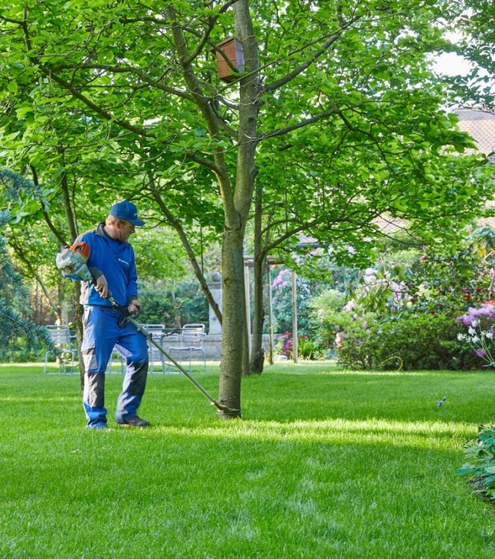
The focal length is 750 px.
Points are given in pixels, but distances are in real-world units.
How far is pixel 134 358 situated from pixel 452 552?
408 centimetres

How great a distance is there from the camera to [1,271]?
3.79 metres

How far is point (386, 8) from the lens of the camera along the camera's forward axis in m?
7.57

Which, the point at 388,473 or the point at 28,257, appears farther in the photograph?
the point at 28,257

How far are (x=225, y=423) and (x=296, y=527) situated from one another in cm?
351

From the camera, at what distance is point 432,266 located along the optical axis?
16.7 m

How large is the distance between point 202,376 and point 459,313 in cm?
573

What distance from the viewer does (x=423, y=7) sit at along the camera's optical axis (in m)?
6.50

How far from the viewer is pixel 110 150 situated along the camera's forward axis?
19.8 ft

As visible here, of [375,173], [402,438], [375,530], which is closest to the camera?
[375,530]

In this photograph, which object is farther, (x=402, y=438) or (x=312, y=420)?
(x=312, y=420)

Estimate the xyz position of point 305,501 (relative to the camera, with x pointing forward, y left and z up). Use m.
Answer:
(3.67, -0.28, -1.09)

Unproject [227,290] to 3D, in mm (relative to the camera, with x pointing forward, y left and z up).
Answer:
(7211, 191, -108)

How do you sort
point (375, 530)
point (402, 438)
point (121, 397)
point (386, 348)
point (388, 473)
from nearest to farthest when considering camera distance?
point (375, 530), point (388, 473), point (402, 438), point (121, 397), point (386, 348)

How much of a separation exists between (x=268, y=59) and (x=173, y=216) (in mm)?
4616

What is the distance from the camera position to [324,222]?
10672 millimetres

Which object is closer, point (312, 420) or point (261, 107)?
point (312, 420)

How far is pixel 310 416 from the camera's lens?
24.0 feet

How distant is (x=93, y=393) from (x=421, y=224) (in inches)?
234

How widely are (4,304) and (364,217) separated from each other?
7.59 m

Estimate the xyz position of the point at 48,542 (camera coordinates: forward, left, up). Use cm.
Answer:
(303, 80, -106)

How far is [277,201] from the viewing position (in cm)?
1323

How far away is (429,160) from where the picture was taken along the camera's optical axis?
9648 mm
